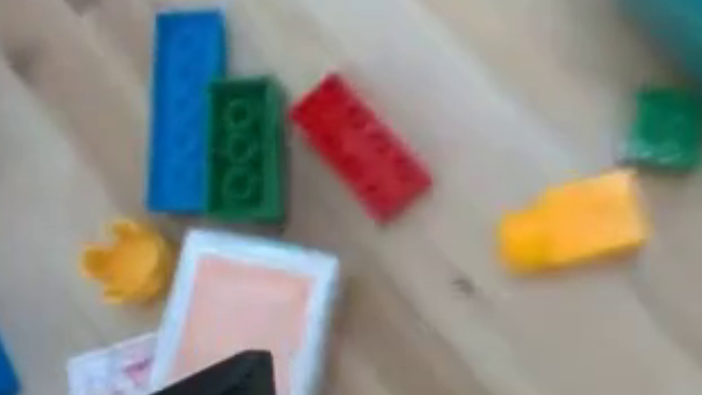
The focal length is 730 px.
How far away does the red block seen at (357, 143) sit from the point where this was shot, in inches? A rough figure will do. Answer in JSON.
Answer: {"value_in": 13}
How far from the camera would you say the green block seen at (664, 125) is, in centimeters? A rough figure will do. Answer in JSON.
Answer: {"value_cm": 29}
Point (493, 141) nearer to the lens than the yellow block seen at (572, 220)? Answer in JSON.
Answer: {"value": false}
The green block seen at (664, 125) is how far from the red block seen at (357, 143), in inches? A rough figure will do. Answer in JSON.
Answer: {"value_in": 5}
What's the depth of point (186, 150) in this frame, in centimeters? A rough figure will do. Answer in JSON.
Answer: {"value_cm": 36}
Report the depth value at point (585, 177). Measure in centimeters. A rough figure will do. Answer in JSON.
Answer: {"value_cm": 32}
